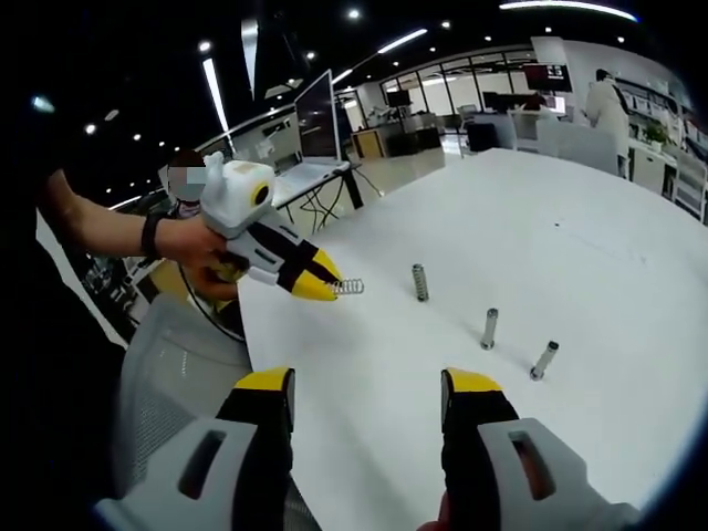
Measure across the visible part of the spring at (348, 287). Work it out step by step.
True size: about 3.9 cm
Opposite edges: (330, 287), (364, 287)
Size in the image = 364 - 330 = 34 px
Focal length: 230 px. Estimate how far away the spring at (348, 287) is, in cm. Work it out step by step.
Distance from the camera = focal length * true size / size in the image = 230 * 3.9 / 34 = 26.4 cm
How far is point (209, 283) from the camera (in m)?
0.261
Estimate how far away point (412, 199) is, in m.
0.621
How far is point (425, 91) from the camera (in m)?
4.397
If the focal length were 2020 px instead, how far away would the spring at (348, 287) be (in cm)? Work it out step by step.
Distance from the camera = focal length * true size / size in the image = 2020 * 3.9 / 34 = 231.7 cm
